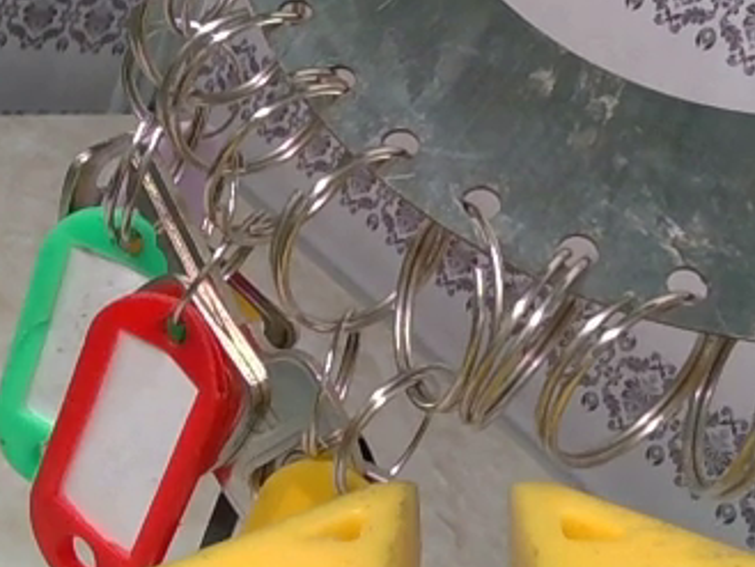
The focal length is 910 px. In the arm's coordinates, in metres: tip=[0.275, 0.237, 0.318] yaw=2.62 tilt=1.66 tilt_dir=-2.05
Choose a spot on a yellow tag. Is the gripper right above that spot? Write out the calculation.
Yellow tag: at (285, 492)
Spot straight below the gripper: below the image
Gap right in the image: about -0.018 m
Gap up in the image: about 0.011 m
Image right, in the arm's axes = (cos(yaw), sin(yaw)) = (cos(2.62), sin(2.62)) = (-0.867, 0.498)
Image up, in the arm's axes = (-sin(yaw), cos(yaw)) = (-0.498, -0.867)
Move = gap right * image right + gap up * image up = -0.018 * (-0.867, 0.498) + 0.011 * (-0.498, -0.867) = (0.010, -0.019) m
New position = tip + move = (0.275, 0.237) + (0.010, -0.019) = (0.285, 0.218) m
Length of the move = sqrt(0.010^2 + (-0.019)^2) = 0.021 m
Lined up (within 0.02 m)? 0.021 >= 0.02, so no
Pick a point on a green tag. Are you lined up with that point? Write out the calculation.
Green tag: at (49, 336)
Spot straight below the gripper: below the image
Gap right in the image: about -0.053 m
Gap up in the image: about 0.033 m
Image right, in the arm's axes = (cos(yaw), sin(yaw)) = (cos(2.62), sin(2.62)) = (-0.867, 0.498)
Image up, in the arm's axes = (-sin(yaw), cos(yaw)) = (-0.498, -0.867)
Move = gap right * image right + gap up * image up = -0.053 * (-0.867, 0.498) + 0.033 * (-0.498, -0.867) = (0.030, -0.055) m
New position = tip + move = (0.275, 0.237) + (0.030, -0.055) = (0.305, 0.182) m
Length of the move = sqrt(0.030^2 + (-0.055)^2) = 0.063 m
Lined up (within 0.02 m)? 0.063 >= 0.02, so no
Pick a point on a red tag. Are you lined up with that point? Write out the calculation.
Red tag: at (136, 428)
Spot straight below the gripper: below the image
Gap right in the image: about -0.037 m
Gap up in the image: about 0.022 m
Image right, in the arm's axes = (cos(yaw), sin(yaw)) = (cos(2.62), sin(2.62)) = (-0.867, 0.498)
Image up, in the arm's axes = (-sin(yaw), cos(yaw)) = (-0.498, -0.867)
Move = gap right * image right + gap up * image up = -0.037 * (-0.867, 0.498) + 0.022 * (-0.498, -0.867) = (0.021, -0.037) m
New position = tip + move = (0.275, 0.237) + (0.021, -0.037) = (0.296, 0.200) m
Length of the move = sqrt(0.021^2 + (-0.037)^2) = 0.043 m
Lined up (within 0.02 m)? 0.043 >= 0.02, so no
